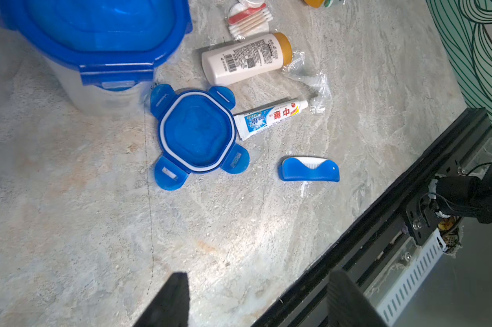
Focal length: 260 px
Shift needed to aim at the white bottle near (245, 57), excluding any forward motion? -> left by 1 centimetre; up by 2 centimetres
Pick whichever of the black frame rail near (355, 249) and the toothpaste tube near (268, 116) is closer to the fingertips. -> the toothpaste tube
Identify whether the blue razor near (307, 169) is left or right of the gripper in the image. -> right
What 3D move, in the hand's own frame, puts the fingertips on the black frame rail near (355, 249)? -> right by 14 centimetres; down by 22 centimetres; forward by 20 centimetres
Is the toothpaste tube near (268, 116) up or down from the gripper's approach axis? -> down
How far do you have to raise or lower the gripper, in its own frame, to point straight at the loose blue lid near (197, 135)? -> down by 5 centimetres
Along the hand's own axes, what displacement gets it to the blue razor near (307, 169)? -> right by 7 centimetres; down by 11 centimetres; forward by 23 centimetres
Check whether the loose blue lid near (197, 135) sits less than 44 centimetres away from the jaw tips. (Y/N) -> Y
